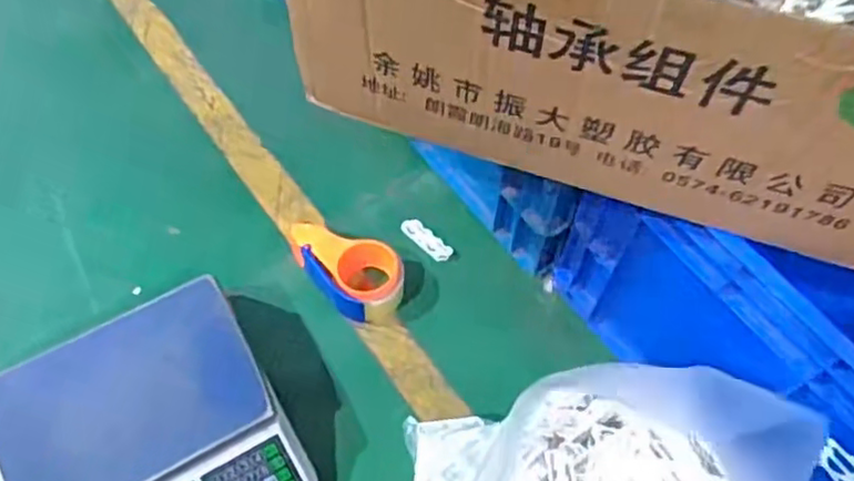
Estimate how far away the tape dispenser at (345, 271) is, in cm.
93.8
